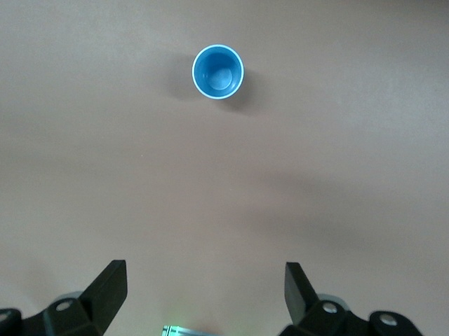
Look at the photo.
### How far does the camera sit from the small light-blue plastic cup at column 217, row 69?
19.7 inches

### How far is the small light-blue plastic cup at column 217, row 69 from the tool's pointing line, up or down, in the wrist camera image?
Up by 8.0 inches

